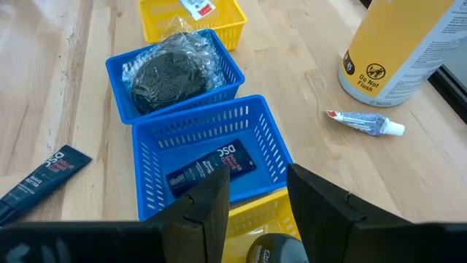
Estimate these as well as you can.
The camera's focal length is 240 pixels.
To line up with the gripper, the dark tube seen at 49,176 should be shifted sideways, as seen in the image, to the right.
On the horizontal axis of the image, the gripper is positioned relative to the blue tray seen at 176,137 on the right.
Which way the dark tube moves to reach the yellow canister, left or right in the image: right.
